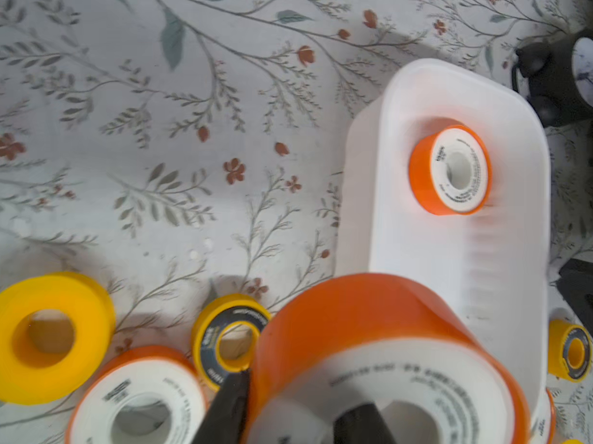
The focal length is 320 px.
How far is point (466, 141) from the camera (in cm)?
27.1
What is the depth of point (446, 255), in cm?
28.2
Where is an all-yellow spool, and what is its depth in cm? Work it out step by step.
Pixel: (24, 374)
Endpoints: (29, 279), (56, 399)
Apparent span = √((56 - 29)² + (399 - 279)²) = 123 px
True span ≈ 5.9 cm
Distance = focal length × true span / apparent span = 320 × 5.9 / 123 = 15.3 cm
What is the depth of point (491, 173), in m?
0.276
